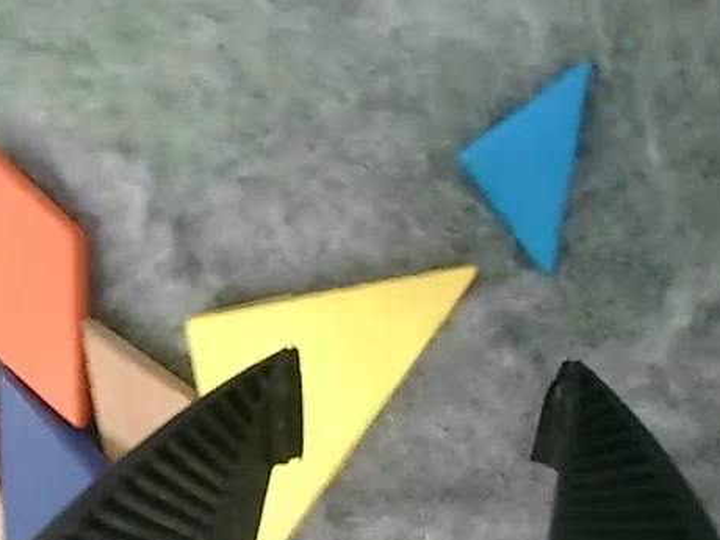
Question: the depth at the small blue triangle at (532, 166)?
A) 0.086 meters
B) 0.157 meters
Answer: B

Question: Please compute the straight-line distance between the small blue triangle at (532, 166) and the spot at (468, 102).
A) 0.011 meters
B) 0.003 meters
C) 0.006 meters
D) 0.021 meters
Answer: D

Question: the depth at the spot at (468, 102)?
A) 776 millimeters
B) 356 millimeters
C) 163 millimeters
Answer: C

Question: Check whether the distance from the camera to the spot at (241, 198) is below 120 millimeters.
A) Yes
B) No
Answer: B

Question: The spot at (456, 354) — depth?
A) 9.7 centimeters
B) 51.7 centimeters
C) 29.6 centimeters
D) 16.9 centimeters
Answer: D

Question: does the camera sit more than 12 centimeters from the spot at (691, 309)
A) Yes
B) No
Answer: A

